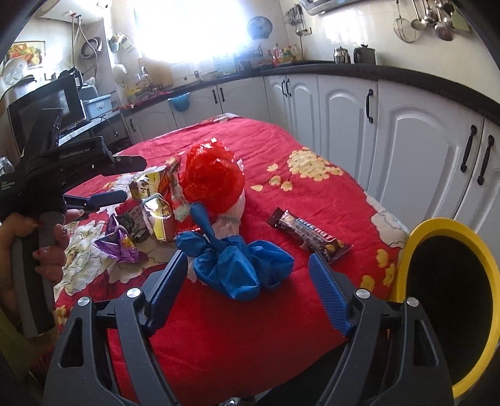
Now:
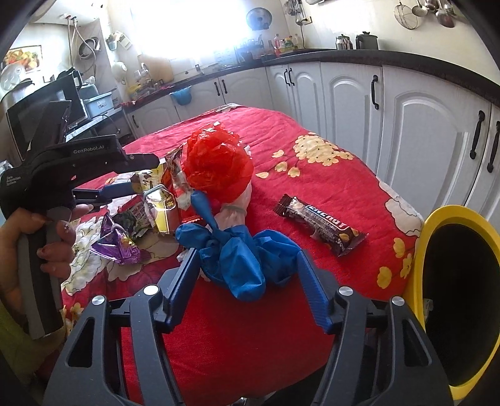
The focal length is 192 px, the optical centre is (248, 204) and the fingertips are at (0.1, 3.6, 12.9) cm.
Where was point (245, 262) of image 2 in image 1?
[242, 267]
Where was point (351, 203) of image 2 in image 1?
[339, 217]
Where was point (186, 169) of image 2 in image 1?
[183, 180]
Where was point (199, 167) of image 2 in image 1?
[195, 179]
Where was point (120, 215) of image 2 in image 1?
[120, 217]
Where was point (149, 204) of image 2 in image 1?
[147, 212]
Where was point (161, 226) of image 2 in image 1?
[158, 233]
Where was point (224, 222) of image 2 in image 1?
[220, 232]
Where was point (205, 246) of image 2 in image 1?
[202, 253]
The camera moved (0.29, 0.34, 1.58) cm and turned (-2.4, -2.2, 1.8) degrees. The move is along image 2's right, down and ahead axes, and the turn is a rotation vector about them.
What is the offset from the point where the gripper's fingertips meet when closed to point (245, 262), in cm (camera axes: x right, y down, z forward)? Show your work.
In image 1: (242, 267)
Lens distortion: small
Corrected for the turn = (242, 267) rotated by (2.4, 2.2, -1.8) degrees = (251, 258)
Disparity in x = 251 - 245 = 6 px, too small to triangulate
Depth ≈ 9.2 cm
Right of the camera = (x - centre x) × depth / focal length = (245 - 248) × 9.2 / 192 = -0.1 cm
Down from the camera = (y - centre y) × depth / focal length = (262 - 204) × 9.2 / 192 = 2.8 cm
Offset = (right, down, depth) - fingertips = (-0.1, 2.8, 9.2) - (0.1, 3.6, 12.9) = (-0.2, -0.8, -3.7) cm
Between the fingers? maybe
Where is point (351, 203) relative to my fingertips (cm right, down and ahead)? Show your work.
In image 1: (339, 217)
Lens distortion: too large to triangulate
Depth ≈ 16.3 cm
Right of the camera ≈ 9.7 cm
Down from the camera ≈ -0.1 cm
Offset = (right, down, depth) - fingertips = (9.7, -0.1, 16.3) - (0.1, 3.6, 12.9) = (9.6, -3.7, 3.4) cm
Between the fingers? no
